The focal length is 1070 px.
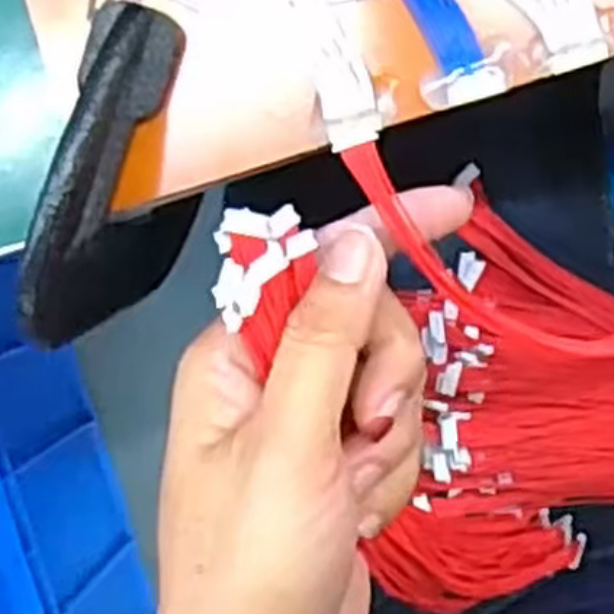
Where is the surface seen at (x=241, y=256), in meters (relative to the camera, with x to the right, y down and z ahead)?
(-0.017, -0.014, 0.286)

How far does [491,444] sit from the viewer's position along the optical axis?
397 millimetres

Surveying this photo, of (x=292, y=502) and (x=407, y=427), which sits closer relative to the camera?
(x=292, y=502)

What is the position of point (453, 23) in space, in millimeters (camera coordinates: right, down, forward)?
(39, -76, 279)

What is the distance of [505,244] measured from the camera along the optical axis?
0.419 m

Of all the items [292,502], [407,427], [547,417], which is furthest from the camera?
[547,417]

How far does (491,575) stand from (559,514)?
0.213 feet

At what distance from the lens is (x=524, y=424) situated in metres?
0.400

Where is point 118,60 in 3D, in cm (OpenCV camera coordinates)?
(-4.9, -6.5, 28.1)

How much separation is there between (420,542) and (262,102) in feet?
0.478

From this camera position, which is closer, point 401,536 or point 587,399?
point 401,536

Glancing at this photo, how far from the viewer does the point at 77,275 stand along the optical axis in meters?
0.306

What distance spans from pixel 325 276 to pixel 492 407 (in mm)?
128

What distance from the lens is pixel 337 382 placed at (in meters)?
0.282

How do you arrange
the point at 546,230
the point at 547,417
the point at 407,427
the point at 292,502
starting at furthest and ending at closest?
the point at 546,230, the point at 547,417, the point at 407,427, the point at 292,502

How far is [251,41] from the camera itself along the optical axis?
11.53 inches

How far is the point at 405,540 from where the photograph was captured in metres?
0.339

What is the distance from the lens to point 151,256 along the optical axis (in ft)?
1.092

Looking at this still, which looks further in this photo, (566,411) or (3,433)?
(3,433)

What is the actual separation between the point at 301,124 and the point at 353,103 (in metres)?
0.016

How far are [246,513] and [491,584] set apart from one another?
0.135 meters

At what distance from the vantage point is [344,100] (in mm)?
286

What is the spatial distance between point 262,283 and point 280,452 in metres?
0.043
